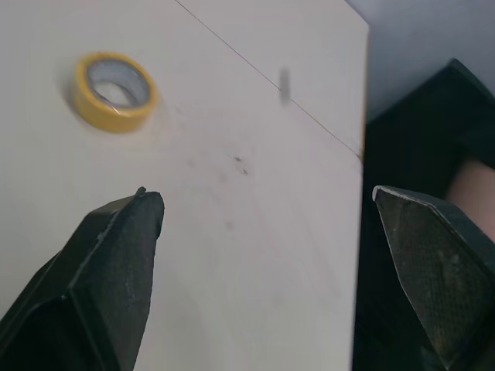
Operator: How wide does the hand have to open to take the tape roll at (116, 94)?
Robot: Best guess: 5.2 centimetres.
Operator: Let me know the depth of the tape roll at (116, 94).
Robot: Maybe 20.2 centimetres.
